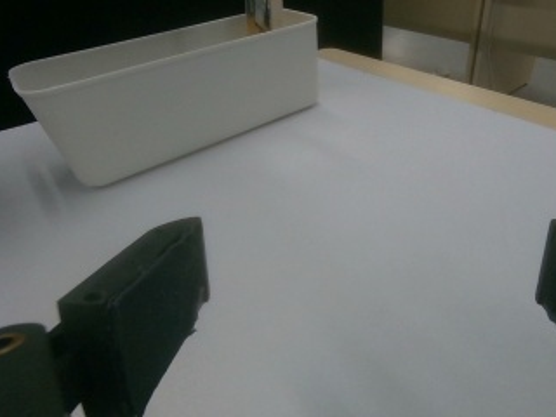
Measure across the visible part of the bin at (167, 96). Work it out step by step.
Physical size ~ 26.0 cm
Edge pixels: (43, 129), (316, 60)
Size in pixels = sqrt((316 - 43)**2 + (129 - 60)**2) = 282 px
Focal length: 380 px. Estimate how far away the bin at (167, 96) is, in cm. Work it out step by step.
Depth = focal length * physical size / size in pixels = 380 * 26.0 / 282 = 35.0 cm
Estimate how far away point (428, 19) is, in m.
1.826
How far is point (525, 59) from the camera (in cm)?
202.5
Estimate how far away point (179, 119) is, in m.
0.349
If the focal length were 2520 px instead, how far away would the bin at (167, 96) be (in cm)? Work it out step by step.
Depth = focal length * physical size / size in pixels = 2520 * 26.0 / 282 = 232.3 cm
